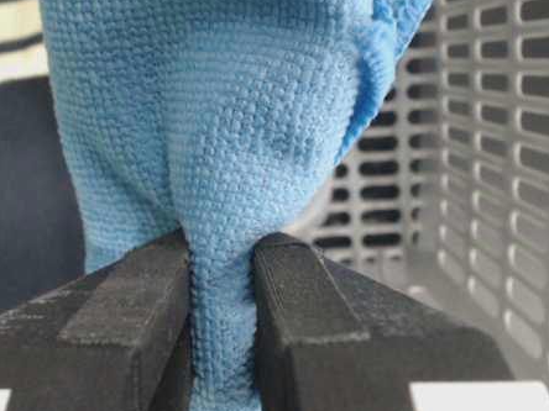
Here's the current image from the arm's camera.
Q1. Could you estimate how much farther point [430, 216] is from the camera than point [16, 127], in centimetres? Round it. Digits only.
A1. 10

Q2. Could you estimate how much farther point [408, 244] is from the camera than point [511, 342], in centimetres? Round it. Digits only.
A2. 10

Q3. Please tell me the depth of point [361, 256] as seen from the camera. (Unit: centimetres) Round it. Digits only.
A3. 45

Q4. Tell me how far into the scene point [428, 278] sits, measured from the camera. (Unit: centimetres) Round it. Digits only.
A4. 43

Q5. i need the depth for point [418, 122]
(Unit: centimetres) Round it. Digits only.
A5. 44

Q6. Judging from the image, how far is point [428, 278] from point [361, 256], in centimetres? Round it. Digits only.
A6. 4

